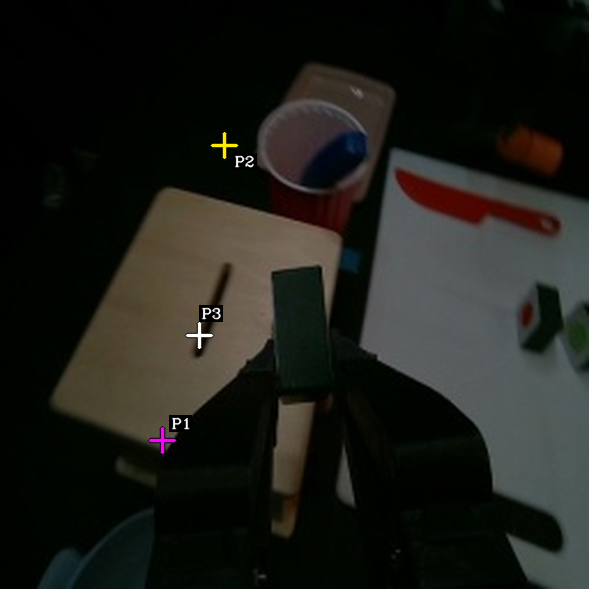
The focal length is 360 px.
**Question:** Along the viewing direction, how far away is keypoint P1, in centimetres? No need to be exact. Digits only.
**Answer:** 20

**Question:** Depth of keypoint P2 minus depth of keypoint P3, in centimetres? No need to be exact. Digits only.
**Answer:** 23

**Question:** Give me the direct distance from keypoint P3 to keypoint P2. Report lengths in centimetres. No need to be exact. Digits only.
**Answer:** 29

